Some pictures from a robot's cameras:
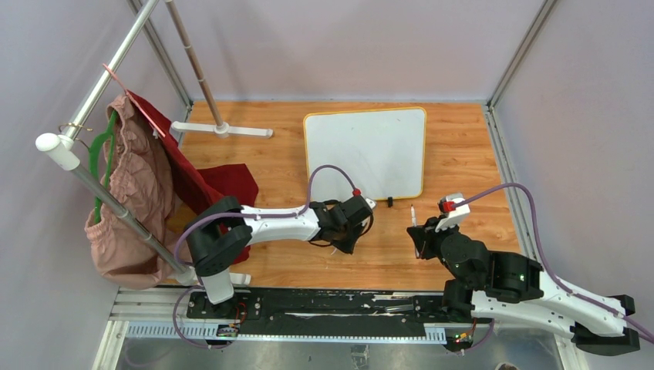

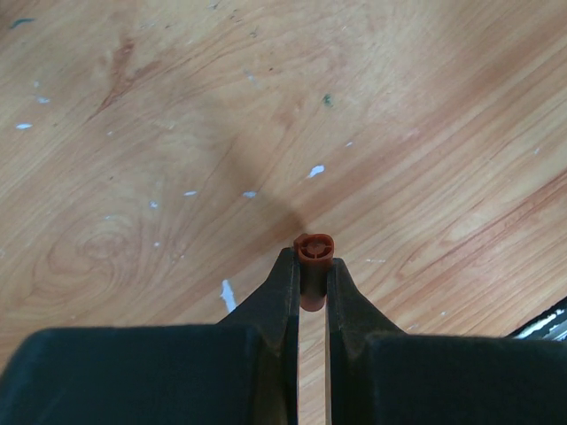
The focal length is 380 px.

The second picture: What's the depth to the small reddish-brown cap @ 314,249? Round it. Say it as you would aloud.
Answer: thirteen centimetres
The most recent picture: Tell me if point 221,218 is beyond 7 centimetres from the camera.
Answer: yes
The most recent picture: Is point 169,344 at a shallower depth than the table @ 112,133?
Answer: yes
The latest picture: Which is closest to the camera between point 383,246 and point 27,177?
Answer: point 27,177
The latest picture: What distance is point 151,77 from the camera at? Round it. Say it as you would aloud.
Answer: twelve centimetres
